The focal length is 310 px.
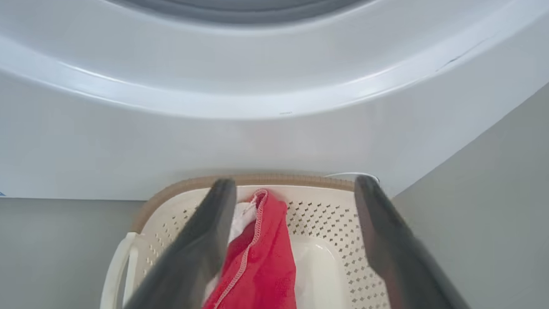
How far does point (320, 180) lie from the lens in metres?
0.353

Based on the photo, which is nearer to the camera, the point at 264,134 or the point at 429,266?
the point at 429,266

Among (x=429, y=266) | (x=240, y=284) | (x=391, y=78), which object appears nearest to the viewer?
(x=429, y=266)

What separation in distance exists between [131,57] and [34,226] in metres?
0.308

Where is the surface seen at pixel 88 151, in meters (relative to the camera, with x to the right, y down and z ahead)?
(-0.176, -0.003, 0.297)

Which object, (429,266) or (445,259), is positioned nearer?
(429,266)

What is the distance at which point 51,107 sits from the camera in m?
0.241

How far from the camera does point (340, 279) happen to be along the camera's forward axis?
1.411ft

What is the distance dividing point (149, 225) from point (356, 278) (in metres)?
0.277

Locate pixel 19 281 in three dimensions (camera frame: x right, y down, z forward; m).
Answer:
(-0.300, 0.150, 0.362)

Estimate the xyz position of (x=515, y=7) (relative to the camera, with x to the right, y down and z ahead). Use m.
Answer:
(0.168, -0.103, 0.196)

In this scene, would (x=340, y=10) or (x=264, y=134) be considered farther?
(x=264, y=134)

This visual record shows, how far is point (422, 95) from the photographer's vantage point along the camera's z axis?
25.8 centimetres

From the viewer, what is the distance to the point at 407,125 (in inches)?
11.62

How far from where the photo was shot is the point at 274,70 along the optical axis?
0.814 ft

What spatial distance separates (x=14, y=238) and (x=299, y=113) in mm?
389

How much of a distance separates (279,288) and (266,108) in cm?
19.3

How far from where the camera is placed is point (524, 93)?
262mm

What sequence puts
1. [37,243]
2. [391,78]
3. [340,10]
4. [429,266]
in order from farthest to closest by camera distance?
[37,243]
[391,78]
[340,10]
[429,266]

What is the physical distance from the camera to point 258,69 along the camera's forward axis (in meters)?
0.246

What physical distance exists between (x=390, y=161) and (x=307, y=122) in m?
0.140

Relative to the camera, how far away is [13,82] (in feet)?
0.712

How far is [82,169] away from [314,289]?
0.324 metres
